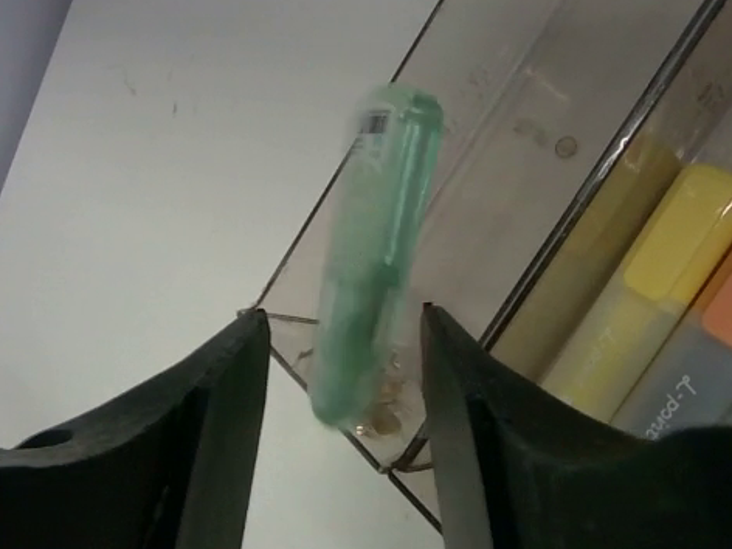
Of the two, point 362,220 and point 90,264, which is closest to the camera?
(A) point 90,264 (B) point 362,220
(B)
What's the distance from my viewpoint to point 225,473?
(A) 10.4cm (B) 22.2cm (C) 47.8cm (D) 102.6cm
(A)
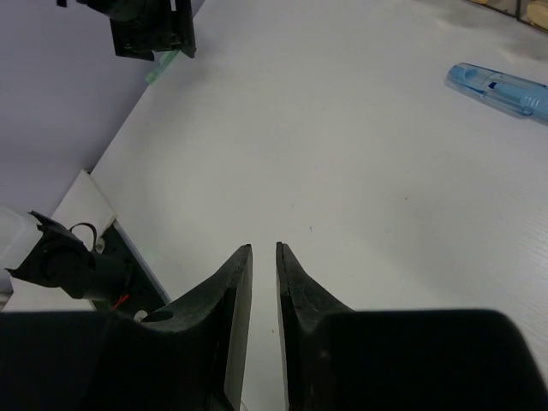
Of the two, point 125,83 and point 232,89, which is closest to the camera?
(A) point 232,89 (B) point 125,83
(A)
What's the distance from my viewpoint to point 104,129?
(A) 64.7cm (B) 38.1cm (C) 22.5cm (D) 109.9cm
(A)
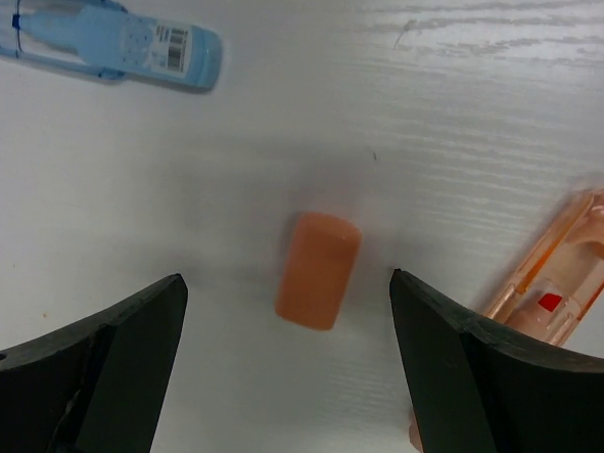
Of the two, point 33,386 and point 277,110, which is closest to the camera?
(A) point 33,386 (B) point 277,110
(A)
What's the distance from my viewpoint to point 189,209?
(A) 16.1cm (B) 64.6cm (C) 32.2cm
(A)
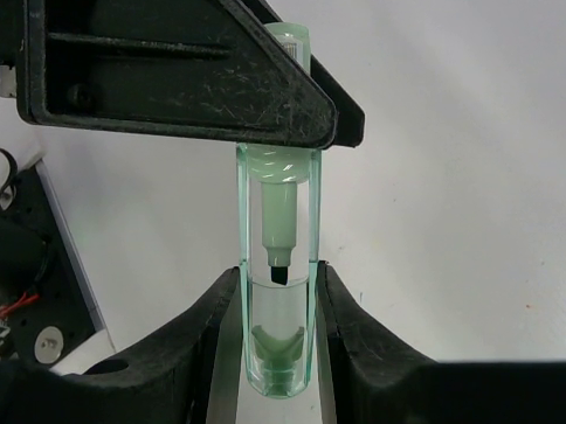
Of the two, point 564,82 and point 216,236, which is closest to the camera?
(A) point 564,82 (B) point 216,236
(A)
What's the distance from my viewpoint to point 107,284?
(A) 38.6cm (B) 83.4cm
(A)
